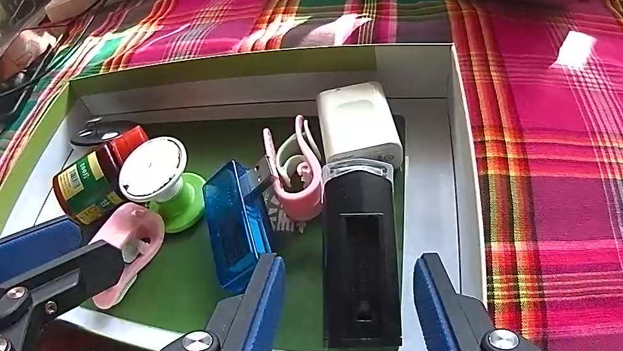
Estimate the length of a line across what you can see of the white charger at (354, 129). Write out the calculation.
Physical size ≈ 3.2 cm
Endpoints: (322, 135), (394, 122)
Size in the image = √((394 − 322)² + (135 − 122)²) = 73 px
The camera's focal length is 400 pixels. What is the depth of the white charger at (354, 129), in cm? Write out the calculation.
Depth = focal length × physical size / size in the image = 400 × 3.2 / 73 = 17.5 cm
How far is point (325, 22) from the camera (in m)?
0.267
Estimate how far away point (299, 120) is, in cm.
18.4
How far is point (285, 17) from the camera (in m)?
0.282
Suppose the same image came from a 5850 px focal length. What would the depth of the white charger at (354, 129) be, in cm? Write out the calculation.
Depth = focal length × physical size / size in the image = 5850 × 3.2 / 73 = 256.4 cm
